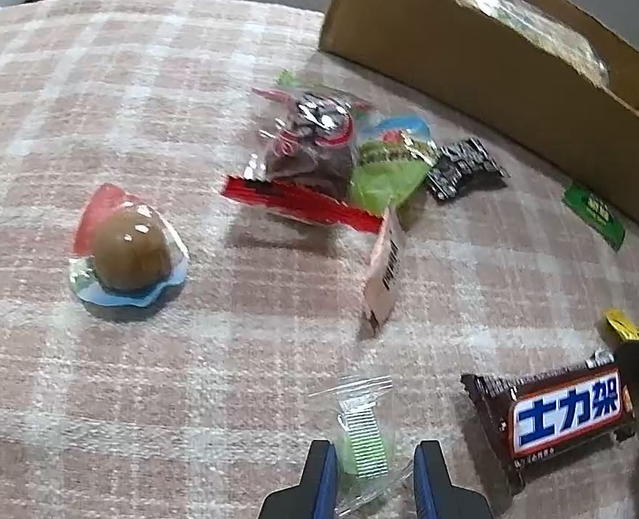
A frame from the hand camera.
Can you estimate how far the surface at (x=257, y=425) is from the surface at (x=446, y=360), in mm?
Around 70 mm
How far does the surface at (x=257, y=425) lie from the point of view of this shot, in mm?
Around 124 mm
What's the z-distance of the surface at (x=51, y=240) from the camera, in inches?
Around 5.7 in
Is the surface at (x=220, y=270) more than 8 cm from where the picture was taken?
Yes
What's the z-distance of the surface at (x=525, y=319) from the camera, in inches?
Around 6.7 in
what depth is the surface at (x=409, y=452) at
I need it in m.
Around 0.128 m
